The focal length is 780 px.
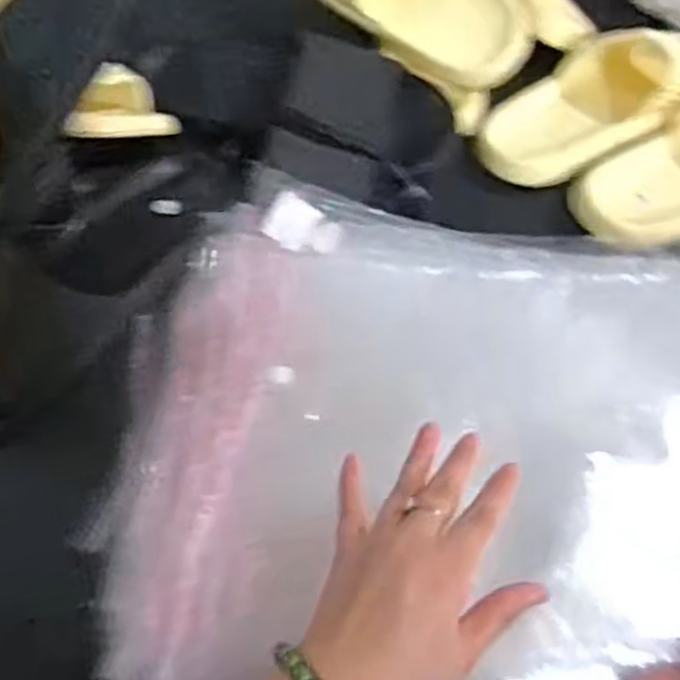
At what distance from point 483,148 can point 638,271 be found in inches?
6.95

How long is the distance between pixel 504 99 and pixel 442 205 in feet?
0.475

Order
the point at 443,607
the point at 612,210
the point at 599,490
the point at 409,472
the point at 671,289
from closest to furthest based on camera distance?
the point at 443,607, the point at 409,472, the point at 599,490, the point at 671,289, the point at 612,210

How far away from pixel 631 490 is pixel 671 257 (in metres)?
0.183

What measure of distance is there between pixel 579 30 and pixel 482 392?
39.9 cm

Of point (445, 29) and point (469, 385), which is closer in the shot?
point (469, 385)

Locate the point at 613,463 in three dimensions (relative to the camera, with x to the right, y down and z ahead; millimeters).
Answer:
(187, 85, 518)

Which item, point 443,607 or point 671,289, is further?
point 671,289

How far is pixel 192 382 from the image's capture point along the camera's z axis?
20.97 inches

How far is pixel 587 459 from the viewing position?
0.521 meters

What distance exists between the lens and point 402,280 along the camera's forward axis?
55.8cm

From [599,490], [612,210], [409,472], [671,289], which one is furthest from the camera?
[612,210]

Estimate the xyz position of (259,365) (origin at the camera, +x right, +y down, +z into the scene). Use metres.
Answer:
(-0.053, 0.019, 0.527)

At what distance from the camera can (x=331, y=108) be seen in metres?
0.647

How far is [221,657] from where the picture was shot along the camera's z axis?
0.414 m

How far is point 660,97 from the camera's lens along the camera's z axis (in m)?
0.684

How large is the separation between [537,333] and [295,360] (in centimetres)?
17.5

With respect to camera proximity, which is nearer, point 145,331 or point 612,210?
point 145,331

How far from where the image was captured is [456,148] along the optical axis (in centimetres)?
66.9

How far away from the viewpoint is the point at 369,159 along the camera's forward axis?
2.123 feet

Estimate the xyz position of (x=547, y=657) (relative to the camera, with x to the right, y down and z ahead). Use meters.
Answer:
(0.121, 0.185, 0.432)

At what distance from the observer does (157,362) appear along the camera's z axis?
0.582 metres

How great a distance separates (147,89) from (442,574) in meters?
0.497
